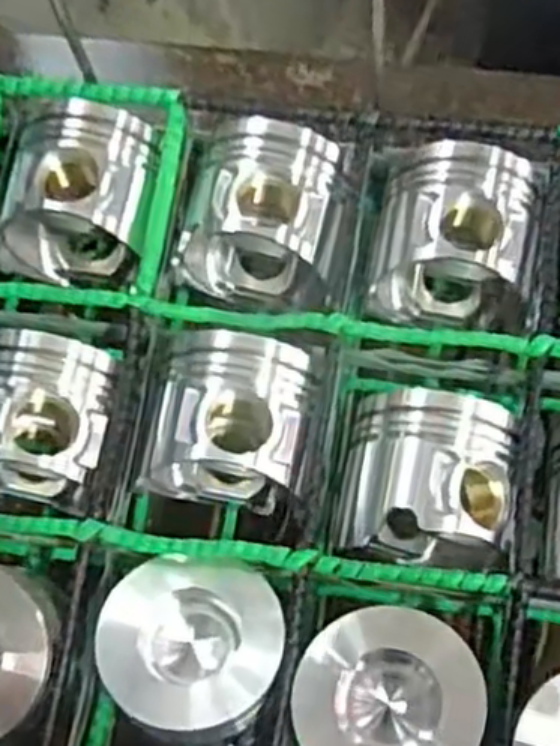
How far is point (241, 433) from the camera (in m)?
0.573
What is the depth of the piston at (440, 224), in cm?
64.8
